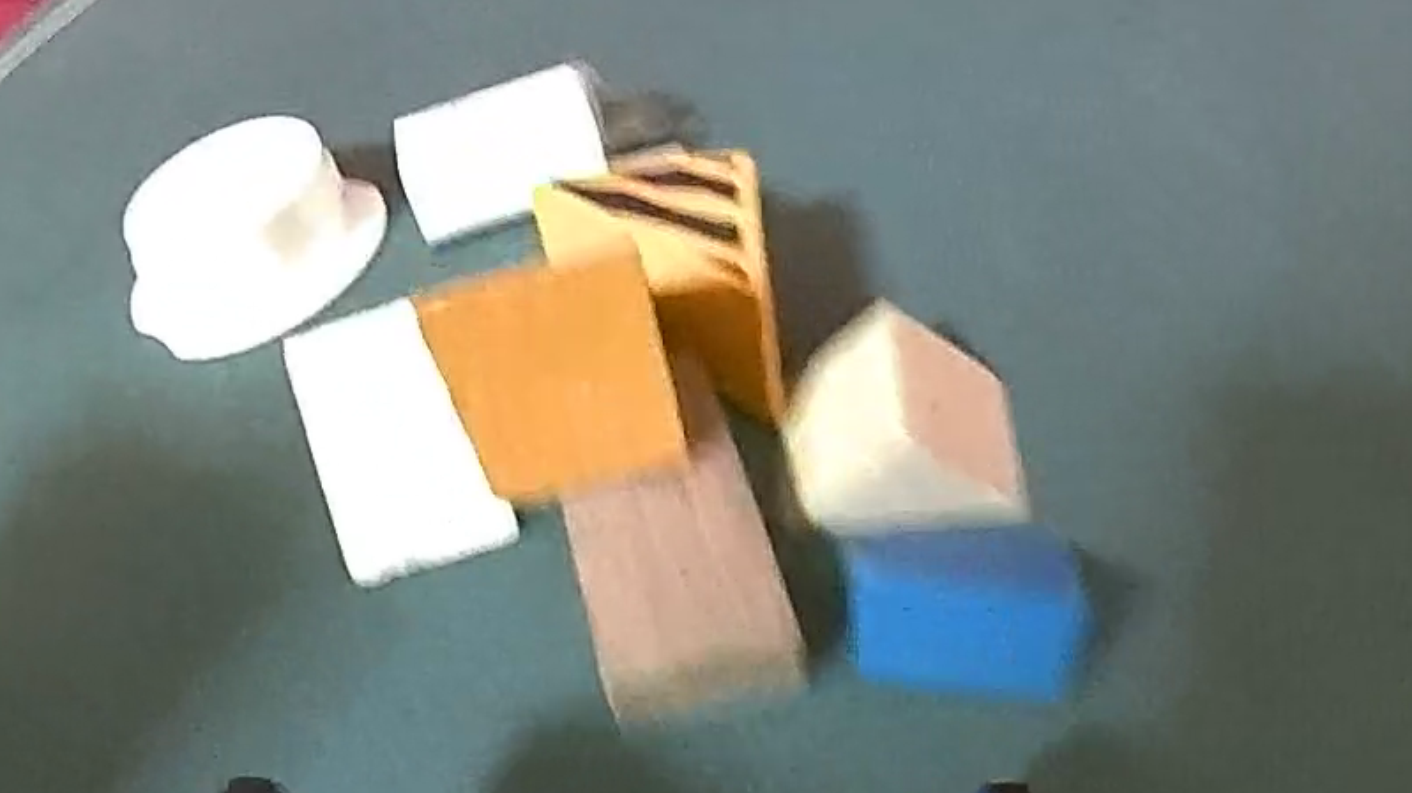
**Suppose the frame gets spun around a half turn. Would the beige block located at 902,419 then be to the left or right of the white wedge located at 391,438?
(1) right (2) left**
(2) left

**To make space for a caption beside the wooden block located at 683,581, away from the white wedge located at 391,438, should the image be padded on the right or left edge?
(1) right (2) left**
(1) right

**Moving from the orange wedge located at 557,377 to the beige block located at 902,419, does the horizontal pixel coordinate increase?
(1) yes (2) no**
(1) yes

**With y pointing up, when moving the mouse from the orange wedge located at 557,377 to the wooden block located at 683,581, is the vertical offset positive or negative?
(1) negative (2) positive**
(1) negative

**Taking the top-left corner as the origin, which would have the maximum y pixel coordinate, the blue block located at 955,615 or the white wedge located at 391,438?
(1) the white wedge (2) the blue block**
(2) the blue block

